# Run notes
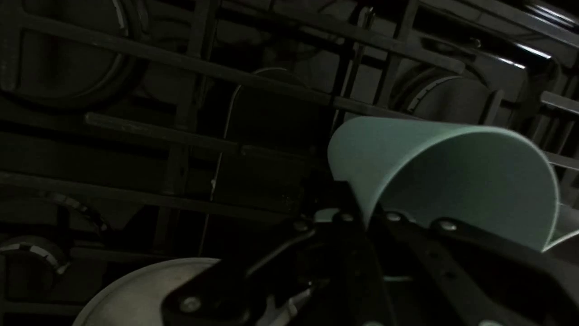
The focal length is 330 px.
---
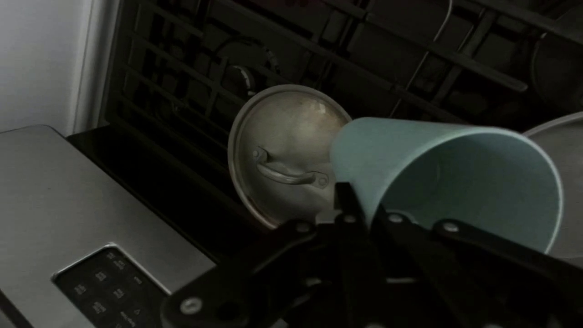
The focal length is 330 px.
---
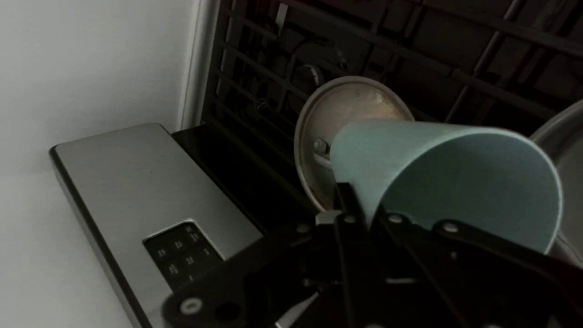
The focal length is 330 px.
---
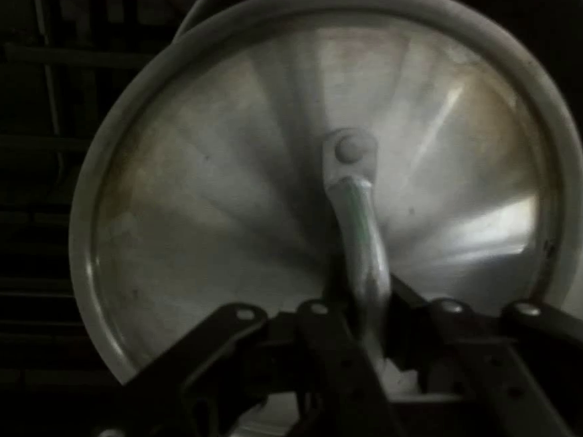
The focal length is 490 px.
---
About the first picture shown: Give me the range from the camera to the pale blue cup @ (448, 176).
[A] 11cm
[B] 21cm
B
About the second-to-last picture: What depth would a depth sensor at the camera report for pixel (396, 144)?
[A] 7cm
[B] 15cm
B
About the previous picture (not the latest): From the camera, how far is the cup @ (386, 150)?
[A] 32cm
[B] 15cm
B
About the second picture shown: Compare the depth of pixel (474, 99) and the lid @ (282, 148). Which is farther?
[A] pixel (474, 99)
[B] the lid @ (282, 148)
B
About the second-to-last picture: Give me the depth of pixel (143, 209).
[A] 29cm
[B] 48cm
B
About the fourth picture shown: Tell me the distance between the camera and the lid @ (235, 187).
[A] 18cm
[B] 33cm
A
